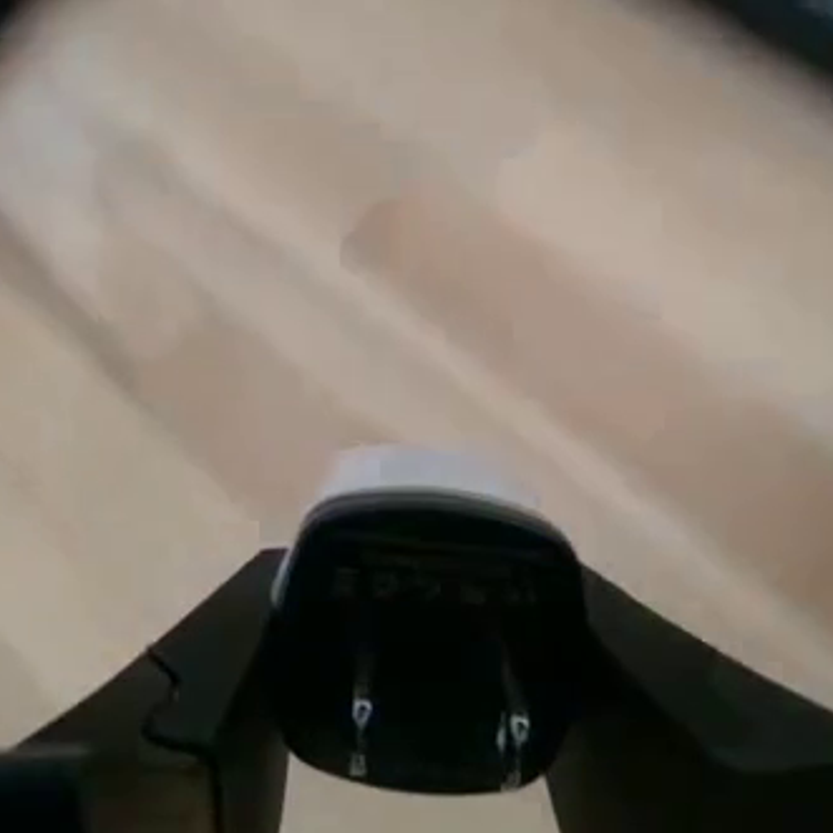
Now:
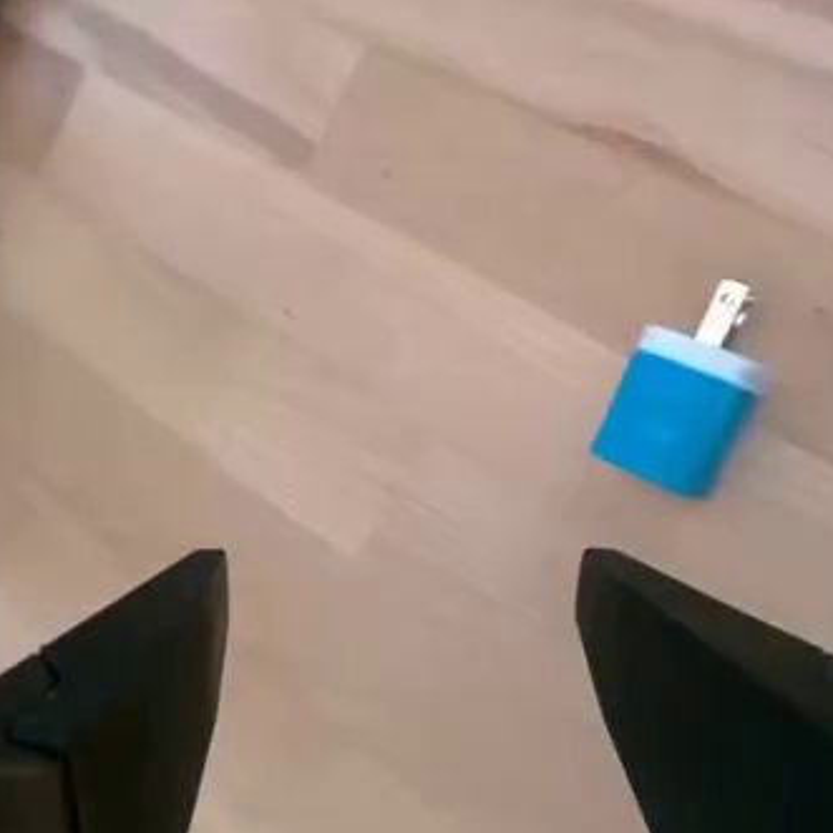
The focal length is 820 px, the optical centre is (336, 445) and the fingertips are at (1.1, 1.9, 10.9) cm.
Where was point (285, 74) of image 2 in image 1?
[134, 304]
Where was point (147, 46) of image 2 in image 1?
[19, 241]
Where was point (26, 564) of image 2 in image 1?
out of view
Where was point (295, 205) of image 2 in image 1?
[115, 417]
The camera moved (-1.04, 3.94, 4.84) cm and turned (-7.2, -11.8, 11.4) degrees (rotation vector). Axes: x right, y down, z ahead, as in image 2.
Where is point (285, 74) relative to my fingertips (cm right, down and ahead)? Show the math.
Match in image 1: (134, 304)
Lens distortion: small
Corrected for the turn = (134, 304) rotated by (7.2, 11.8, -11.4) degrees = (269, 228)
Parallax in y = 228 - 74 = 154 px
Pixels from centre = 228 - 445 = -217 px
Depth = (focal length × move down - pixels from centre × move ahead) / parallax = (820 × 3.94 - (-217) × 4.84) / 154 = (3230.8 - (-1050.28)) / 154 = 4281.08 / 154 = 27.8 cm
Right of the camera = (x - centre x) × depth / focal length = (285 - 336) × 27.8 / 820 = -1.7 cm
Down from the camera = (y - centre y) × depth / focal length = (74 - 445) × 27.8 / 820 = -12.6 cm
Offset = (right, down, depth) - fingertips = (-1.7, -12.6, 27.8) - (1.1, 1.9, 10.9) = (-2.8, -14.5, 16.9) cm
Would closing now pinch that exact spot? no
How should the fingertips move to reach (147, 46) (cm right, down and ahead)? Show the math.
Match in image 1: (19, 241)
Lens distortion: small
Corrected for the turn = (19, 241) rotated by (7.2, 11.8, -11.4) degrees = (151, 194)
Parallax in y = 194 - 46 = 148 px
Pixels from centre = 194 - 445 = -251 px
Depth = (focal length × move down - pixels from centre × move ahead) / parallax = (820 × 3.94 - (-251) × 4.84) / 148 = (3230.8 - (-1214.84)) / 148 = 4445.64 / 148 = 30.0 cm
Right of the camera = (x - centre x) × depth / focal length = (147 - 336) × 30.0 / 820 = -6.9 cm
Down from the camera = (y - centre y) × depth / focal length = (46 - 445) × 30.0 / 820 = -14.6 cm
Offset = (right, down, depth) - fingertips = (-6.9, -14.6, 30.0) - (1.1, 1.9, 10.9) = (-8.0, -16.5, 19.1) cm
Would closing now pinch that exact spot? no
